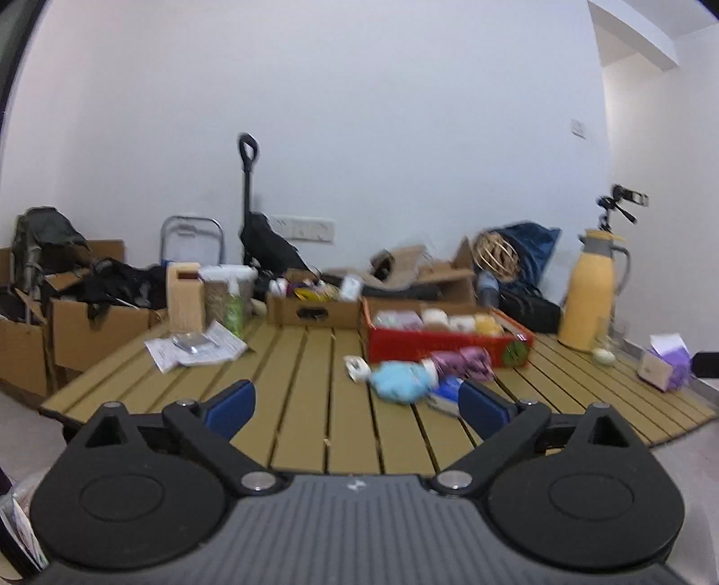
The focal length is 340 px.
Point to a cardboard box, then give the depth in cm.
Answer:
(315,308), 73.8 cm

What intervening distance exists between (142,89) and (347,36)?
3.139 feet

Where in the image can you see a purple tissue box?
(665, 366)

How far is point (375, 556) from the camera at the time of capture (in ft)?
0.129

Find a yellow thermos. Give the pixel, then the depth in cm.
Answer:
(588, 293), 67.3 cm

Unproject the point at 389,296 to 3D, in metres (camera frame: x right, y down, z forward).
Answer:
(0.081, -0.010, 0.853)

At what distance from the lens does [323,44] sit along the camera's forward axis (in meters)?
1.104

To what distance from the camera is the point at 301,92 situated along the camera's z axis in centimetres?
115.5

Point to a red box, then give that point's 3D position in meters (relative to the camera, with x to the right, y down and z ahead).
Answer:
[450,344], at (0.160, 0.076, 0.566)

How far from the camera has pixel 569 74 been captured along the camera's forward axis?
3.801 ft

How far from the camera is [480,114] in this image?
1206mm

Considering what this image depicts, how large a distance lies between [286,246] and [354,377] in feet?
2.343

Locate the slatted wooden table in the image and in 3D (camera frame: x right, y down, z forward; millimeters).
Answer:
[305, 396], at (-73, 134, 454)

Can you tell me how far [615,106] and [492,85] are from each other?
0.929 metres

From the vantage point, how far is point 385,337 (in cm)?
56.1

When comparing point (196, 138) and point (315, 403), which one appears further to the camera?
point (196, 138)

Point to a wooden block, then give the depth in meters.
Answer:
[184,296], 0.602 meters

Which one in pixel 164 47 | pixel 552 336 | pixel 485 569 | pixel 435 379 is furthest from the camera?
pixel 164 47

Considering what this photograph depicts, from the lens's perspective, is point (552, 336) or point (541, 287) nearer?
point (552, 336)

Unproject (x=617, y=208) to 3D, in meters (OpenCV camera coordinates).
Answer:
(1.056, -0.375, 1.023)

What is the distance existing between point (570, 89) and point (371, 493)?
1.895 meters

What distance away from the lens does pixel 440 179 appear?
1263mm

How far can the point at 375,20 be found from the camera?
1.085 m
